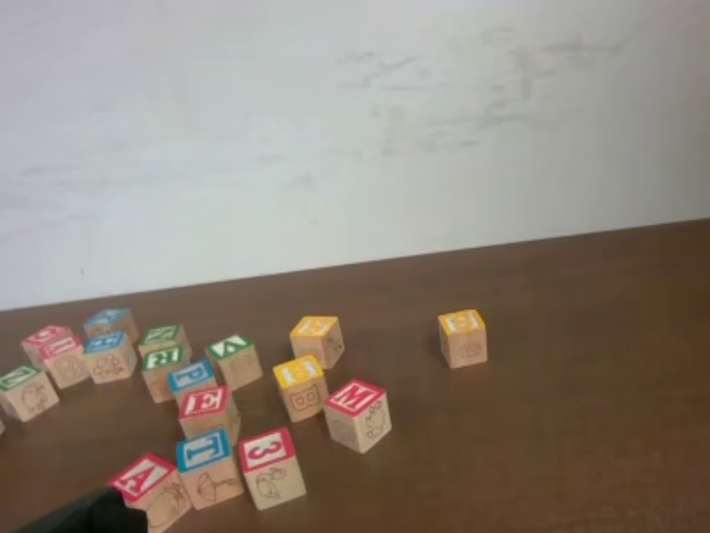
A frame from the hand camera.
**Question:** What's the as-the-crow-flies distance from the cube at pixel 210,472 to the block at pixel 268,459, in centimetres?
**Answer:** about 3.5cm

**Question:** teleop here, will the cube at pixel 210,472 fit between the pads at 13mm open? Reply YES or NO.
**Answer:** NO

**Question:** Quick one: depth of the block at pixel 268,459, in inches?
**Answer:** about 12.8in

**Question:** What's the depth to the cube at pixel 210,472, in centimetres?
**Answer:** about 32.8cm

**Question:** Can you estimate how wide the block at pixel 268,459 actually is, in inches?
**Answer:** about 1.1in

